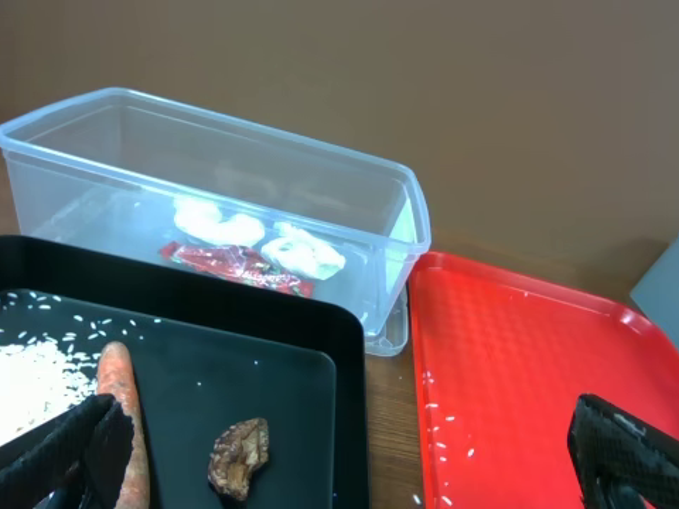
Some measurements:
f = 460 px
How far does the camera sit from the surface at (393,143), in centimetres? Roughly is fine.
Its depth is about 58 centimetres.
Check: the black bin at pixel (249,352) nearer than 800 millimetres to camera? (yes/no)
Yes
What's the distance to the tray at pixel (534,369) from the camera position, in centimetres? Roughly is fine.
41 centimetres from the camera.
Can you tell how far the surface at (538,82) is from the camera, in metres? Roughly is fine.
Close to 0.53 metres.
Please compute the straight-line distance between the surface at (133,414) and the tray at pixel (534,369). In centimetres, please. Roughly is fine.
My estimate is 33 centimetres.
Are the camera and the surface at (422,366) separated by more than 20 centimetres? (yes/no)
Yes
